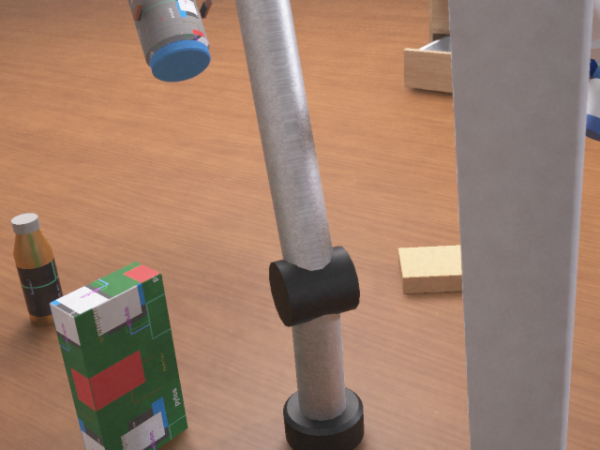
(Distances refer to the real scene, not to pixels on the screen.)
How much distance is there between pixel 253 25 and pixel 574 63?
384mm

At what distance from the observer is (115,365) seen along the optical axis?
2.265 feet

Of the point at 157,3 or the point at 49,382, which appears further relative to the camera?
the point at 157,3

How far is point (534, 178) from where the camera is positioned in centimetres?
30.6

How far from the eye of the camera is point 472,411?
0.41 meters

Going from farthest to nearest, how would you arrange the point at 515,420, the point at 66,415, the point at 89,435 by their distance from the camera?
the point at 66,415, the point at 89,435, the point at 515,420

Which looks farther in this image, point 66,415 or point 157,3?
point 157,3

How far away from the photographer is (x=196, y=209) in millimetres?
1242

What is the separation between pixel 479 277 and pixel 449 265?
2.101 feet

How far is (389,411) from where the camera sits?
780 mm

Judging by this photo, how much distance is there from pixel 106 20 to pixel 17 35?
293mm

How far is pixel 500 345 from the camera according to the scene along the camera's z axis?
0.36 metres

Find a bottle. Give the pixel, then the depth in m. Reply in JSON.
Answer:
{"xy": [36, 269], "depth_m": 0.931}

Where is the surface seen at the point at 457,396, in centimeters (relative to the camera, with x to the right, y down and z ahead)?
(15.7, 17.0, 79.2)

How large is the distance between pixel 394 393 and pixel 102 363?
295 mm

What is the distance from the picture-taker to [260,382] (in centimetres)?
83.5

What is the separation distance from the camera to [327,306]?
664mm

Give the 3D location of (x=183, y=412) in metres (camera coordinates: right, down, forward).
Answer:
(-0.112, 0.181, 0.768)
